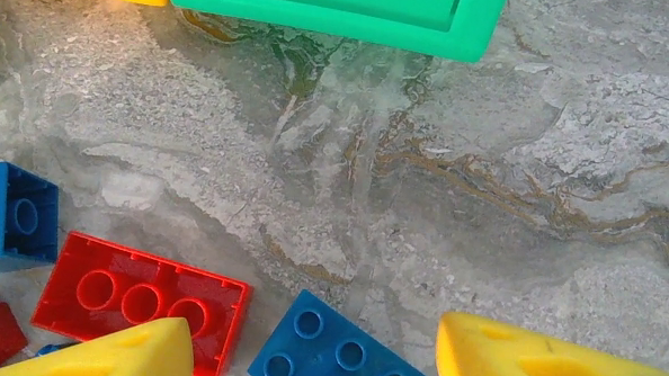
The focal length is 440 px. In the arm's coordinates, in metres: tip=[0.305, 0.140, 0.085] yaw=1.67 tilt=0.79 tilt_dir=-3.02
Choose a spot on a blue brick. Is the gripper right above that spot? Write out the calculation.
Blue brick: pixel (337, 373)
Spot straight below the gripper: (318, 335)
Error right in the picture ≈ 0.005 m
Error up in the picture ≈ -0.012 m
Picture right, in the arm's axes = (cos(yaw), sin(yaw)) = (cos(1.67), sin(1.67)) = (-0.099, 0.995)
Picture up, in the arm's axes = (-sin(yaw), cos(yaw)) = (-0.995, -0.099)
Move = error right × picture right + error up × picture up = 0.005 × (-0.099, 0.995) + (-0.012) × (-0.995, -0.099) = (0.011, 0.006) m
Target = tip + move = (0.305, 0.140) + (0.011, 0.006) = (0.316, 0.146) m
Length of the move = √(0.011² + 0.006²) = 0.013 m
Lined up (within 0.02 m)? 0.013 < 0.02, so yes
